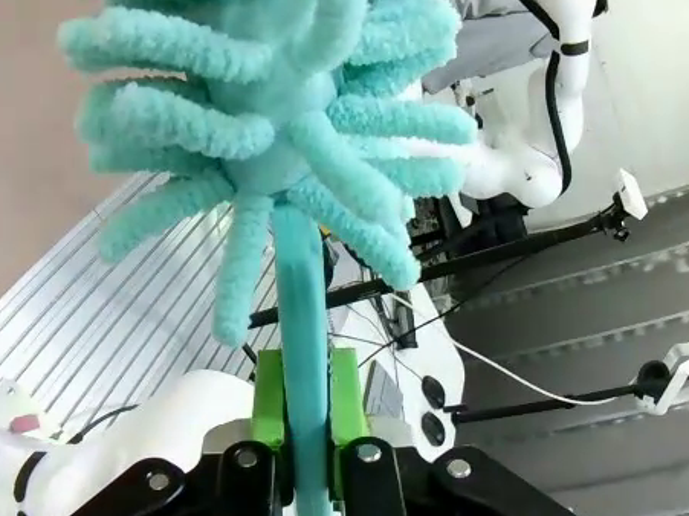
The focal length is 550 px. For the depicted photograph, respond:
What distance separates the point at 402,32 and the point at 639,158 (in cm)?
409.6

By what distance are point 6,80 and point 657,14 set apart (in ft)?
11.86

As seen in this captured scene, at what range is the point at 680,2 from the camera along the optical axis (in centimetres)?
278.6

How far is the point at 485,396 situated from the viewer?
316.1cm

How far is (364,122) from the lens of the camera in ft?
0.35

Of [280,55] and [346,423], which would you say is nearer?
[280,55]

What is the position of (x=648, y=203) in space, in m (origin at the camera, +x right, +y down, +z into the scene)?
(2.287, -0.396, 3.724)

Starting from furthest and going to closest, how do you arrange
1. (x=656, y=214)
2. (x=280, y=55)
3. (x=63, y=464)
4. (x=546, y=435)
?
1. (x=656, y=214)
2. (x=546, y=435)
3. (x=63, y=464)
4. (x=280, y=55)

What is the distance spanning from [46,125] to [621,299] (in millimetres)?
3378

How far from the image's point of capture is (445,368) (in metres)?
1.55

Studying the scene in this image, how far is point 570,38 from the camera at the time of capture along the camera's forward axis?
82.7 cm

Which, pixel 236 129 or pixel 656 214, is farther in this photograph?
pixel 656 214

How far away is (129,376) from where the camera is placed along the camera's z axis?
770mm

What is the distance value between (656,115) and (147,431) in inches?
152.72

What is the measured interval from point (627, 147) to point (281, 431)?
4.04 m

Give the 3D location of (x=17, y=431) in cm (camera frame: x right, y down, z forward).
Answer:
(-39.5, 21.4, 57.0)

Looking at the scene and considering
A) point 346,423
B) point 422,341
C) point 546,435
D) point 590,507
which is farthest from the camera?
point 546,435

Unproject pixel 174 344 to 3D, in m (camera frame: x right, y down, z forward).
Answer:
(-0.275, 0.142, 0.866)

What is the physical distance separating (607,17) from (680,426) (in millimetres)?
2443

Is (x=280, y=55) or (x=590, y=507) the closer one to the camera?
(x=280, y=55)

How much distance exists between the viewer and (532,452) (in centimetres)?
271.2

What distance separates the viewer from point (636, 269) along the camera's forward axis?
10.846ft

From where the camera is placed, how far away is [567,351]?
311.0 centimetres
